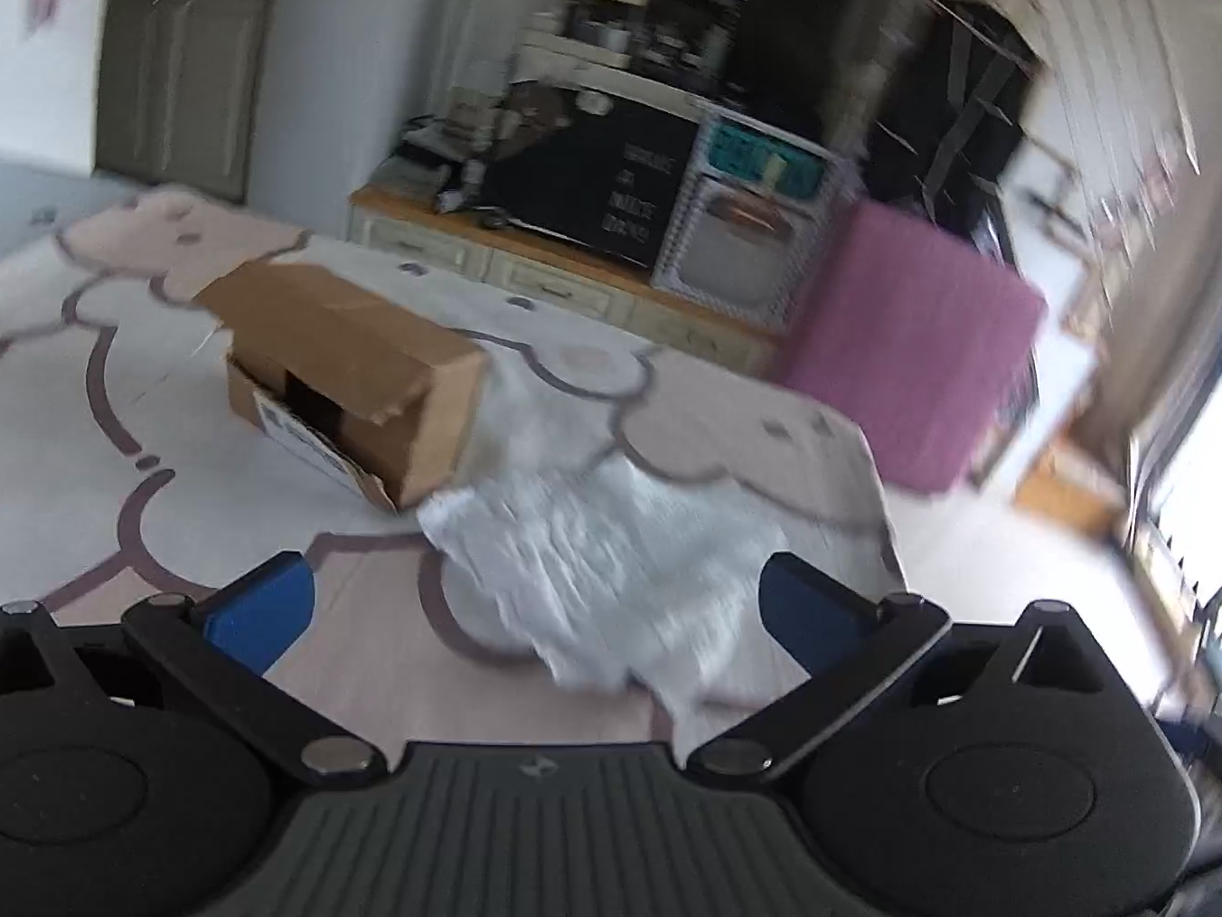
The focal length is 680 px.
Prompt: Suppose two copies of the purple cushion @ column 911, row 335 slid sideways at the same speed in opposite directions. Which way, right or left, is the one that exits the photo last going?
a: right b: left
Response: b: left

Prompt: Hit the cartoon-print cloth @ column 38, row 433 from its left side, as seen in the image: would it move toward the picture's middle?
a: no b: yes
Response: b: yes

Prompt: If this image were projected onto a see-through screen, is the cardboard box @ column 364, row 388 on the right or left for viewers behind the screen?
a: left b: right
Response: b: right

